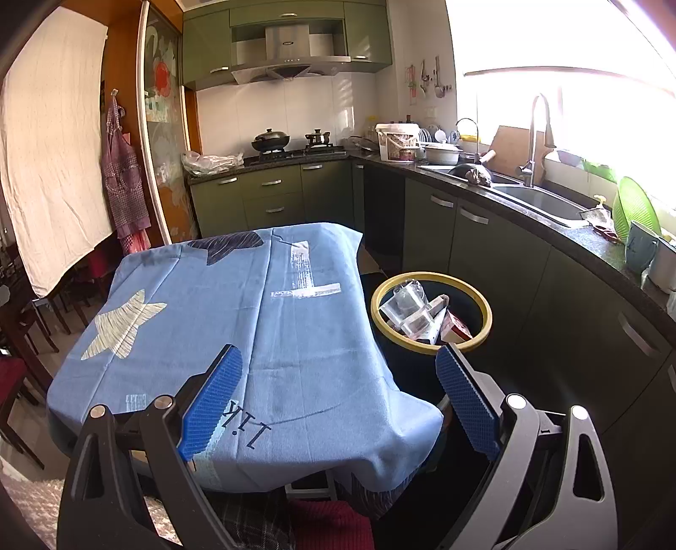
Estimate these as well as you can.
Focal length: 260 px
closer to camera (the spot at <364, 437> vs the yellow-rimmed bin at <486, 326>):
the spot at <364, 437>
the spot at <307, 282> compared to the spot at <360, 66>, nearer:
the spot at <307, 282>
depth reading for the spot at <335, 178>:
194cm
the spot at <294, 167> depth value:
183cm
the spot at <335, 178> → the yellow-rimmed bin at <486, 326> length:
179cm
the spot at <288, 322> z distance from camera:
38cm
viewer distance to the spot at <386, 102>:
196cm
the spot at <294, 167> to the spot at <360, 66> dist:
117cm
